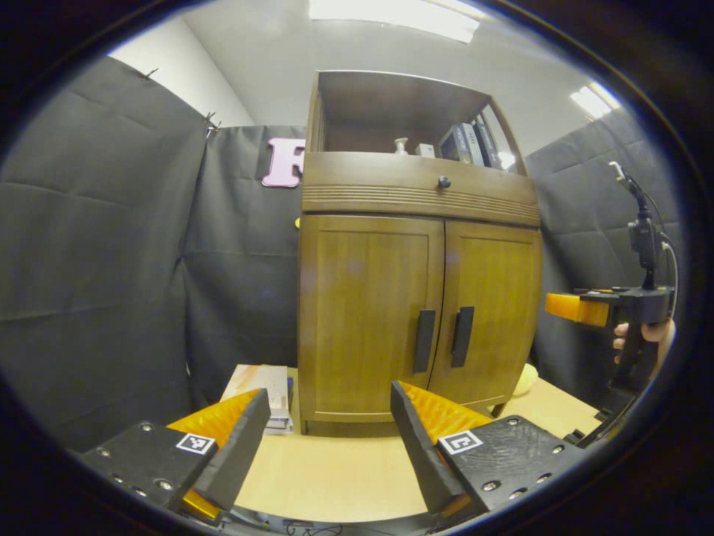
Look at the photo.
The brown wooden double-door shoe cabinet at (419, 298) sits 0.472 metres from the camera.
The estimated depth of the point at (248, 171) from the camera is 1.126 metres.
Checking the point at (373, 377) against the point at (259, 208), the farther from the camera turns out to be the point at (259, 208).
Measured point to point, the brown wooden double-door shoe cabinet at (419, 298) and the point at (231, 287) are 1.001 metres apart.
